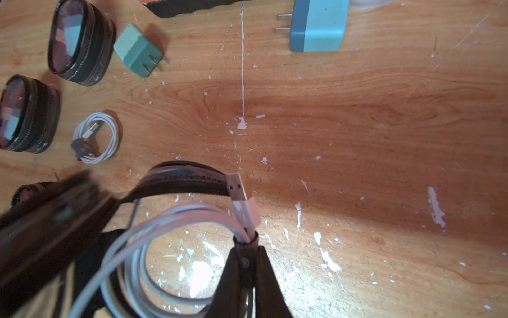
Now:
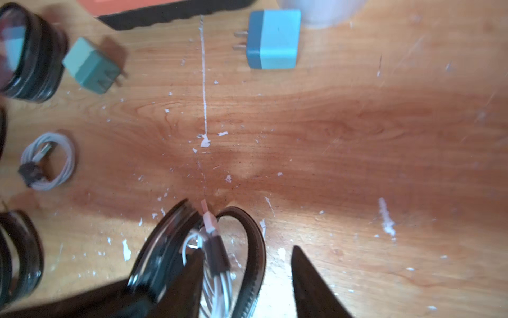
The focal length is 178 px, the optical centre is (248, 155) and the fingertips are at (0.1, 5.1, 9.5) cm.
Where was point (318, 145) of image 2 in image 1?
[361, 129]
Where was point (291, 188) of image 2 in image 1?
[330, 173]
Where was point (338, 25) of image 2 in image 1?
[388, 5]
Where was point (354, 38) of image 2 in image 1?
[406, 19]
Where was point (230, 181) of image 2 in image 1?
[266, 163]
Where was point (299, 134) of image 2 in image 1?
[340, 118]
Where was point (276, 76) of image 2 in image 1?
[318, 59]
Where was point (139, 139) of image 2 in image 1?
[178, 120]
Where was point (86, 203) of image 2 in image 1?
[127, 178]
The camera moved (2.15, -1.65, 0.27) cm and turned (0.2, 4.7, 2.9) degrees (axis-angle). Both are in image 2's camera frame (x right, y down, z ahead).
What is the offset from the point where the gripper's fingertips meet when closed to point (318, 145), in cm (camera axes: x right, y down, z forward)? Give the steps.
Same point in image 1: (361, 129)
Lens distortion: small
Without the rotation = (361, 129) rotated by (-0.2, -4.7, -2.9) degrees = (340, 126)
Disparity in x = 340 - 318 = 22 px
Pixels from centre = 340 - 248 = 92 px
Depth = (focal length * move right - pixels from centre * move ahead) / disparity = (178 * 2.15 - 92 * 0.27) / 22 = (382.7 - 24.84) / 22 = 357.86 / 22 = 16.3 cm
Right of the camera = (x - centre x) * depth / focal length = (318 - 248) * 16.3 / 178 = 6.4 cm
Down from the camera = (y - centre y) * depth / focal length = (145 - 155) * 16.3 / 178 = -0.9 cm
Offset = (right, down, depth) - fingertips = (6.4, -0.9, 16.3) - (0.1, 5.1, 9.5) = (6.3, -6.0, 6.8) cm
Would closing now pinch that exact spot? no
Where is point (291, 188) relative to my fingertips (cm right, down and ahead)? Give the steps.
Same point in image 1: (330, 173)
Lens distortion: small
Without the rotation = (330, 173) rotated by (-0.2, -4.7, -2.9) degrees = (314, 169)
Disparity in x = 314 - 291 = 23 px
Pixels from centre = 314 - 248 = 66 px
Depth = (focal length * move right - pixels from centre * move ahead) / disparity = (178 * 2.15 - 66 * 0.27) / 23 = (382.7 - 17.82) / 23 = 364.88 / 23 = 15.9 cm
Right of the camera ~ 3.9 cm
Down from the camera ~ 2.8 cm
Offset = (right, down, depth) - fingertips = (3.9, 2.8, 15.9) - (0.1, 5.1, 9.5) = (3.8, -2.3, 6.4) cm
Would closing now pinch that exact spot? no
